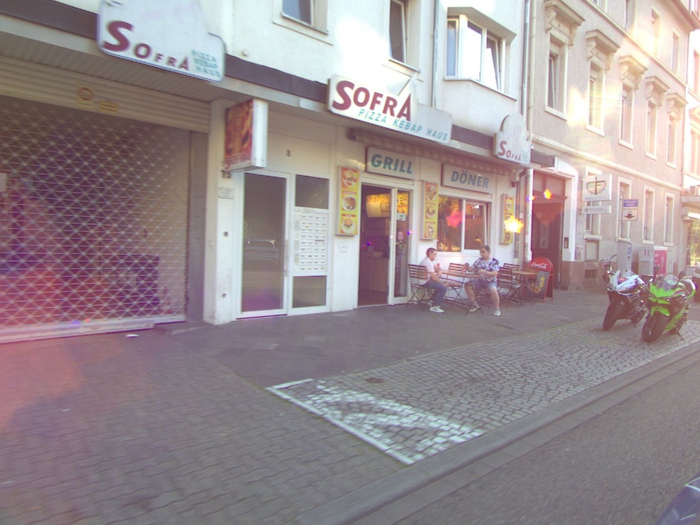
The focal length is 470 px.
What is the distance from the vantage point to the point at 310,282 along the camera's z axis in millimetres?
9243

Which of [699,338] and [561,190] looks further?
[561,190]

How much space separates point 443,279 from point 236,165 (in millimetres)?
4862

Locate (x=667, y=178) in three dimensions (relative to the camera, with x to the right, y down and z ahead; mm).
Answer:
(13731, -3522, 21363)

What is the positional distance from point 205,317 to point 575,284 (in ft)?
40.8

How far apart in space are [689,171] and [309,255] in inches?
921

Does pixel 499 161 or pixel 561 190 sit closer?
pixel 499 161

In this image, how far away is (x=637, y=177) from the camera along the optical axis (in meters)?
19.0

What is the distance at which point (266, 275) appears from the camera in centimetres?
1015

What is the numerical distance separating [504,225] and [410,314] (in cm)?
502

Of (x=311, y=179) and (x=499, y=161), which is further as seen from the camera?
(x=499, y=161)

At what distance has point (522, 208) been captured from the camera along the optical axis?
12982 millimetres

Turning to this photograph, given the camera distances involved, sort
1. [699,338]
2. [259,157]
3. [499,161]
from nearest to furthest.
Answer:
[259,157], [699,338], [499,161]

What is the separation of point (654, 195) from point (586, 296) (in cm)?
1049

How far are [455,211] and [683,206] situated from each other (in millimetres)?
16621

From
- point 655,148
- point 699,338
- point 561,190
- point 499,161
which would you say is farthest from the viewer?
point 655,148

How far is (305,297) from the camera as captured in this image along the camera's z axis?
816 centimetres

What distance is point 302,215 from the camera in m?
8.18

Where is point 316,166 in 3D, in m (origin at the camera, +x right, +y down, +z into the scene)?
(-0.61, -1.65, 8.33)

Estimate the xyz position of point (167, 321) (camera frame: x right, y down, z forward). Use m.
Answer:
(-2.75, 0.86, 6.96)

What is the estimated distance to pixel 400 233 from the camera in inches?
395

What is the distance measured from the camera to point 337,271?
8699mm

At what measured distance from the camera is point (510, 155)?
10.4m
